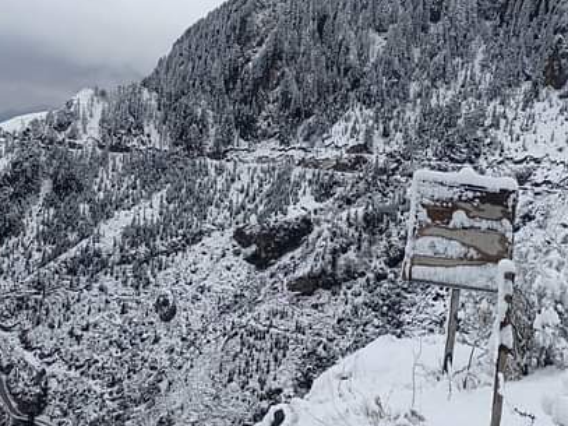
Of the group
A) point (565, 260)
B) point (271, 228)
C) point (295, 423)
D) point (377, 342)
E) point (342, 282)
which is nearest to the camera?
point (295, 423)

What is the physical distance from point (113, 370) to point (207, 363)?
293 inches

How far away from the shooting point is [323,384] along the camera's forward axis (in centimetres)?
636

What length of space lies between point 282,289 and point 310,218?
5635mm

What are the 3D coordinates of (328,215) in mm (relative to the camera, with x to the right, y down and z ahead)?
(2833, 180, 37085)

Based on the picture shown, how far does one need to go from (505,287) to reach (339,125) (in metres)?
43.9

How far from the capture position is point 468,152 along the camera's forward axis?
36295mm

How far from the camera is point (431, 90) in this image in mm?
44275

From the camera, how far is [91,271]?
1735 inches

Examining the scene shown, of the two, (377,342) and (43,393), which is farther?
(43,393)

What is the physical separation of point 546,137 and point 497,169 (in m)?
3.97

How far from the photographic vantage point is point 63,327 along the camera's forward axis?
41.0m

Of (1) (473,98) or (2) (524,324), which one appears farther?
(1) (473,98)

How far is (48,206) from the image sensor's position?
54396 millimetres

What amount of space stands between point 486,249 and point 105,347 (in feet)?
117

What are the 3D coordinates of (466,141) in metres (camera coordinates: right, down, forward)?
(11.62, -4.52, 36.96)

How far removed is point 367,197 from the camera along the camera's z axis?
36174 millimetres

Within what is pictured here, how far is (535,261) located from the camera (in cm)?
670

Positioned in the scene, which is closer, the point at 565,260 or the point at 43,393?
the point at 565,260

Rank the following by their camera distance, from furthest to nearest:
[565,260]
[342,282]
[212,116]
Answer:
[212,116] → [342,282] → [565,260]

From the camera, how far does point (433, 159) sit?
123 ft

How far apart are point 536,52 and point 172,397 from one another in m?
33.1

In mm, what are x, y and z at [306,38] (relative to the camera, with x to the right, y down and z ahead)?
(2119, -16212, 55128)
